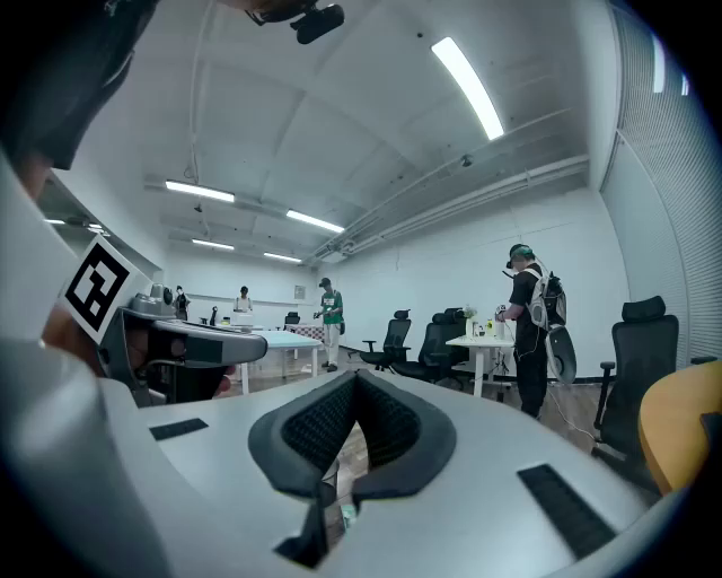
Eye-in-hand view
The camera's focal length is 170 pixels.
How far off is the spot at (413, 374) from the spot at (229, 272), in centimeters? 616 centimeters
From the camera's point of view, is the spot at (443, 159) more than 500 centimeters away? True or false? False
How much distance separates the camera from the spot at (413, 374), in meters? 1.54 meters
